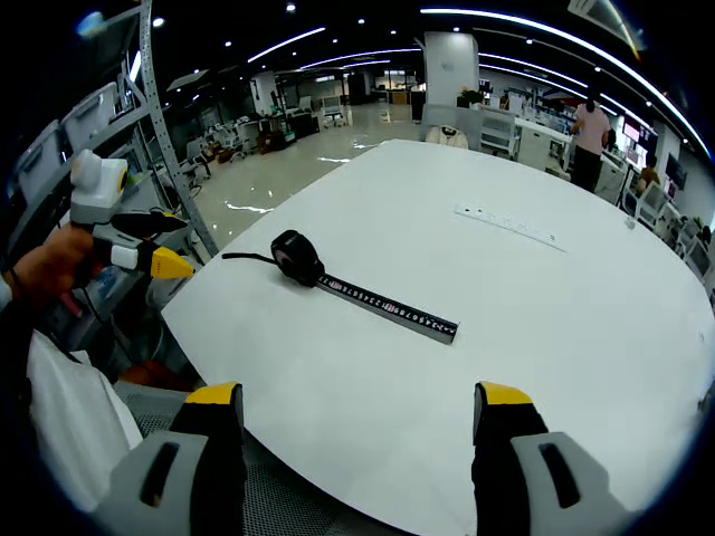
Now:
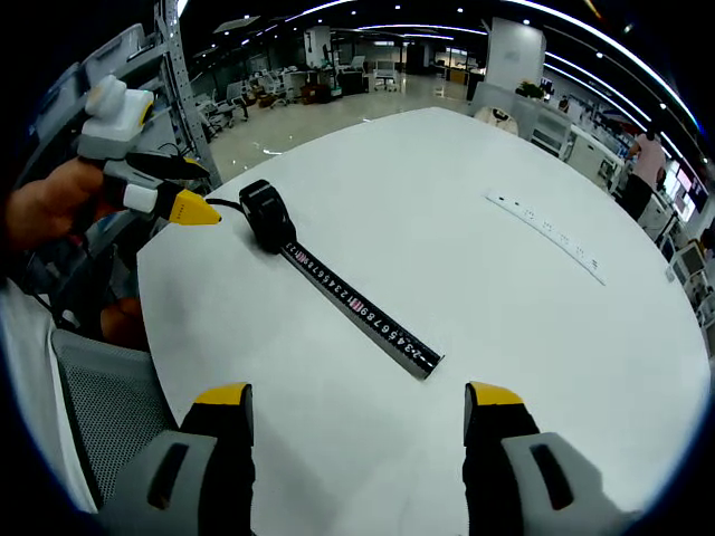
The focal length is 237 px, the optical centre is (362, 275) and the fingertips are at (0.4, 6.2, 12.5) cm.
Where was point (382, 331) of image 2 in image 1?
[413, 319]
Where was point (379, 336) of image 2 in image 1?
[412, 323]
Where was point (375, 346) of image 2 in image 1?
[410, 331]
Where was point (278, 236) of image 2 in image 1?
[312, 272]
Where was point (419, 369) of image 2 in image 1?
[445, 335]
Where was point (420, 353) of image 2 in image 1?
[443, 326]
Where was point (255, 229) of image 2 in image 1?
[286, 271]
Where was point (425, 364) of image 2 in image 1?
[448, 331]
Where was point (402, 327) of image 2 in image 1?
[427, 313]
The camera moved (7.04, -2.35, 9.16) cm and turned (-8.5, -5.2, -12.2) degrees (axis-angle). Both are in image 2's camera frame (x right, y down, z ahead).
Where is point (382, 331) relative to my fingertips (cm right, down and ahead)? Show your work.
In image 1: (413, 319)
Lens distortion: small
With the camera's turn undone = (413, 319) rotated by (8.5, 5.2, 12.2) degrees = (428, 296)
Parallax in x = 428 - 382 = 46 px
Pixels from centre = 428 - 362 = 66 px
Depth = (focal length * move right - pixels from centre * move ahead) / parallax = (237 * 7.04 - 66 * 9.16) / 46 = (1668.48 - 604.56) / 46 = 1063.92 / 46 = 23.1 cm
Right of the camera = (x - centre x) * depth / focal length = (382 - 362) * 23.1 / 237 = 1.9 cm
Down from the camera = (y - centre y) * depth / focal length = (331 - 275) * 23.1 / 237 = 5.5 cm
From the fingertips = (right, down, depth) - fingertips = (1.9, 5.5, 23.1) - (0.4, 6.2, 12.5) = (1.5, -0.7, 10.6) cm
If I closed now, would that point be between the fingertips? no
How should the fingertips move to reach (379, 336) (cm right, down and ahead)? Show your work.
In image 1: (412, 323)
Lens distortion: small
With the camera's turn undone = (412, 323) rotated by (8.5, 5.2, 12.2) degrees = (426, 300)
Parallax in x = 426 - 379 = 47 px
Pixels from centre = 426 - 362 = 64 px
Depth = (focal length * move right - pixels from centre * move ahead) / parallax = (237 * 7.04 - 64 * 9.16) / 47 = (1668.48 - 586.24) / 47 = 1082.24 / 47 = 23.0 cm
Right of the camera ~ 1.7 cm
Down from the camera ~ 6.1 cm
From the fingertips = (right, down, depth) - fingertips = (1.7, 6.1, 23.0) - (0.4, 6.2, 12.5) = (1.3, -0.1, 10.5) cm
If I closed now, would that point be between the fingertips? no
